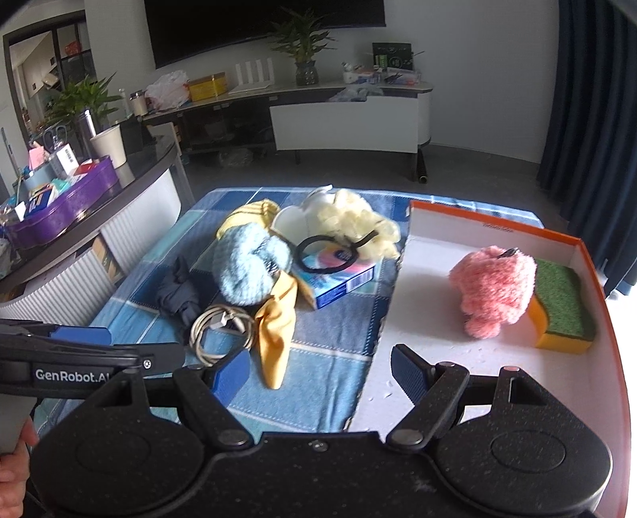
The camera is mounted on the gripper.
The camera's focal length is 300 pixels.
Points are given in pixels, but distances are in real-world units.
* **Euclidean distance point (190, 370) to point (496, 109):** 172.1cm
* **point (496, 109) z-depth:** 122.7cm
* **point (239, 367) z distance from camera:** 11.3cm
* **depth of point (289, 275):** 29.2cm
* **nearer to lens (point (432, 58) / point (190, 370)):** Point (190, 370)
